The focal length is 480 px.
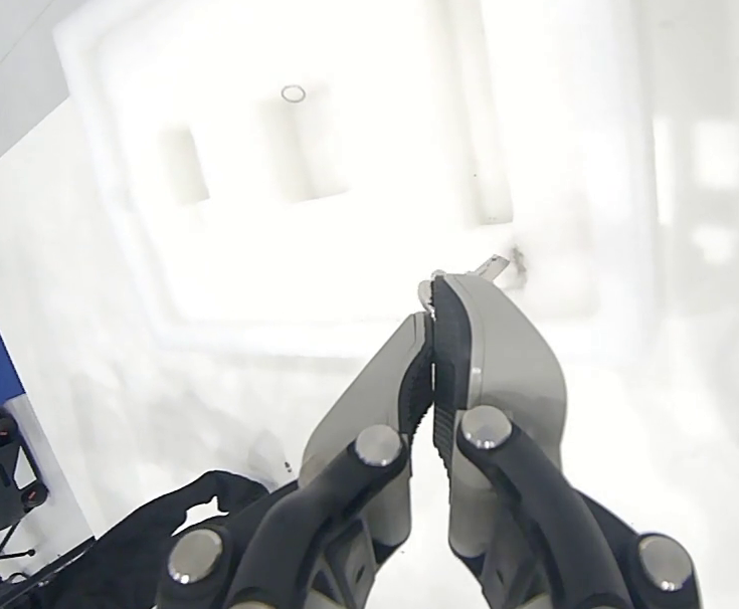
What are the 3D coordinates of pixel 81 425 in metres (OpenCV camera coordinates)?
(-0.325, 0.137, 0.581)

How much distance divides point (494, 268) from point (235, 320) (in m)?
0.16

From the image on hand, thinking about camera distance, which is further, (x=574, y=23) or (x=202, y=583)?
(x=574, y=23)

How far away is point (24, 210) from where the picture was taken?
19.28 inches

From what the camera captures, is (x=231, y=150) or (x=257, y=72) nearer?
(x=257, y=72)

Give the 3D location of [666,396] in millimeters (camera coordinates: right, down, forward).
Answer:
(126, 40, 187)

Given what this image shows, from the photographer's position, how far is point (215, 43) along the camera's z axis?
0.24m

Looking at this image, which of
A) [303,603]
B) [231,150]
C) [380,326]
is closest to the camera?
[303,603]

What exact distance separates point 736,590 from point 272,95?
0.32m

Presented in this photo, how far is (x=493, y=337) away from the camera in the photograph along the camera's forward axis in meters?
0.10

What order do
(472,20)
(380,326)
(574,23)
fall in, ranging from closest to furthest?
(574,23), (472,20), (380,326)

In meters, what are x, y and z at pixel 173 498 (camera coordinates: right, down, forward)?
(-0.144, 0.143, 0.368)

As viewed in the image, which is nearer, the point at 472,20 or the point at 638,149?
the point at 638,149

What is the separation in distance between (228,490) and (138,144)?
24.8 cm

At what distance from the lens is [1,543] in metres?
3.57

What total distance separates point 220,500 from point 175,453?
11.3cm

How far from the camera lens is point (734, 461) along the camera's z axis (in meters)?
0.18

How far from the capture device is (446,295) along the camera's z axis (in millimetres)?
114

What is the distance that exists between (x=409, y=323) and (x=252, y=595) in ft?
0.23

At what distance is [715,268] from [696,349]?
0.114 feet

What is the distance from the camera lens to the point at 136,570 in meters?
0.30

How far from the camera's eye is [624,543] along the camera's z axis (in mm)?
69

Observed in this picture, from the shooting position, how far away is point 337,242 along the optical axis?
0.23 meters
